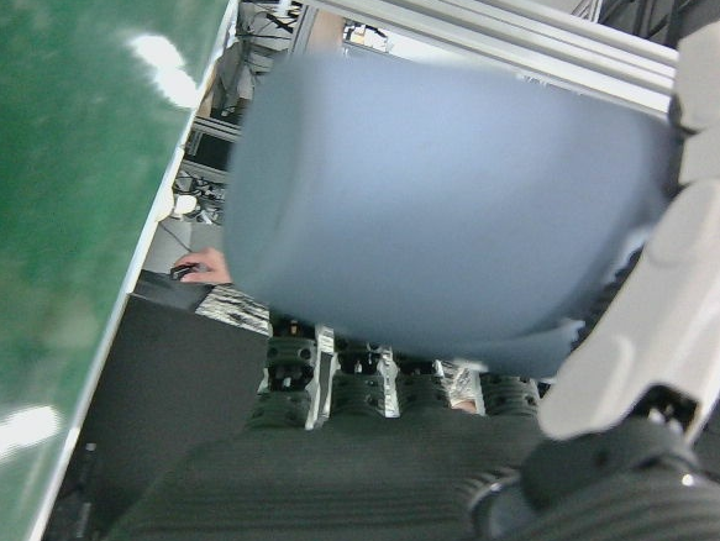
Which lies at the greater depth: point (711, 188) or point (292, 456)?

It's point (292, 456).

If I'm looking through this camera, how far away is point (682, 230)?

It's 7.8 centimetres away.

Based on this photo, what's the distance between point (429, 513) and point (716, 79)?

Best guess: 7.7 centimetres.

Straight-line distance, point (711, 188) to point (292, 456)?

They're about 7.8 centimetres apart.

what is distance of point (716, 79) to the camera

8.3 centimetres, roughly.

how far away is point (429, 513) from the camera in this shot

8.6 centimetres, roughly.

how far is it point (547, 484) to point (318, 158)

About 6.2 centimetres apart.

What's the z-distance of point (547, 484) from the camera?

I'd estimate 7.9 centimetres.

